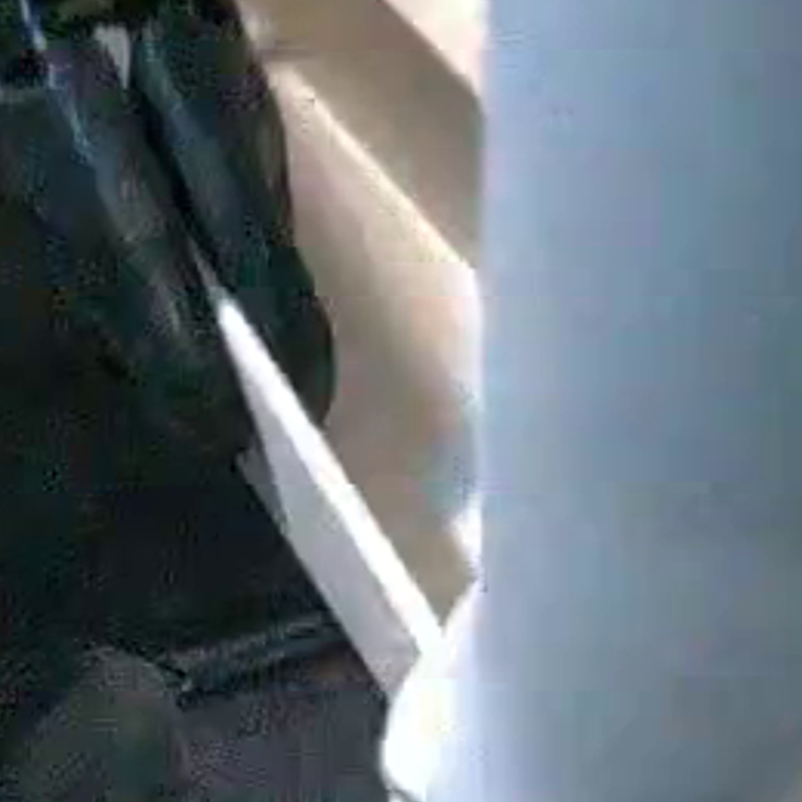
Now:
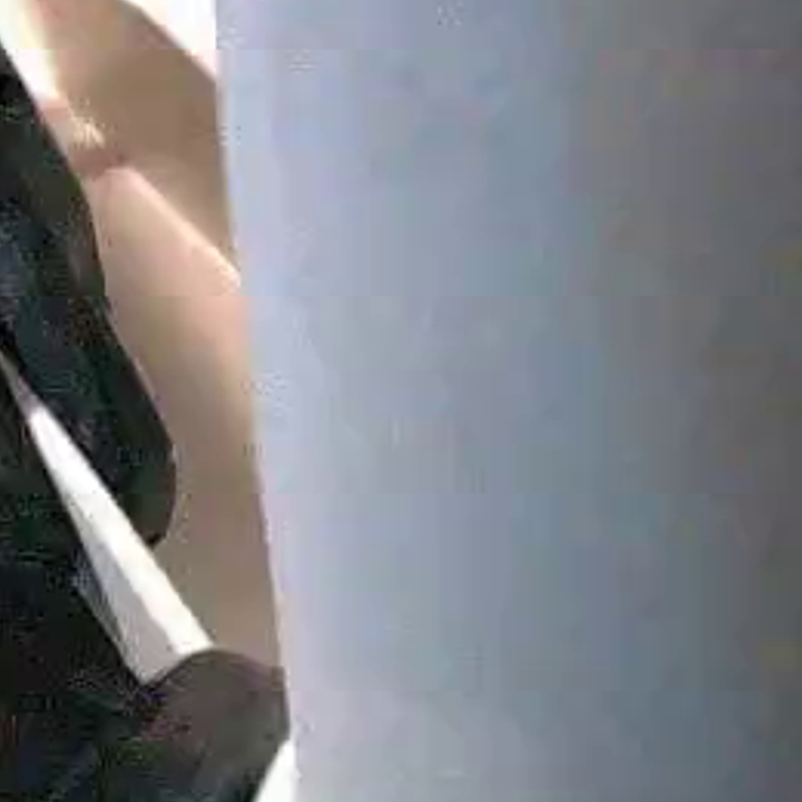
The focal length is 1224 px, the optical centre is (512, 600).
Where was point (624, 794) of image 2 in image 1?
[658, 671]
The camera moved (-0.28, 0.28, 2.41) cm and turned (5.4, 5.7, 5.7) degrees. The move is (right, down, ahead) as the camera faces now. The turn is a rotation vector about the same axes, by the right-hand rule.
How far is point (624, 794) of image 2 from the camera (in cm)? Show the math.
In image 1: (658, 671)
Lens distortion: small
Corrected for the turn = (658, 671) rotated by (-5.4, -5.7, -5.7) degrees = (549, 778)
Shift in x = 549 - 624 = -75 px
Pixels from centre = 549 - 512 = 37 px
Depth = (focal length × move right - pixels from centre × move ahead) / shift = (1224 × (-0.28) - 37 × 2.41) / (-75) = (-342.72 - 89.17) / (-75) = -431.89 / (-75) = 5.8 cm
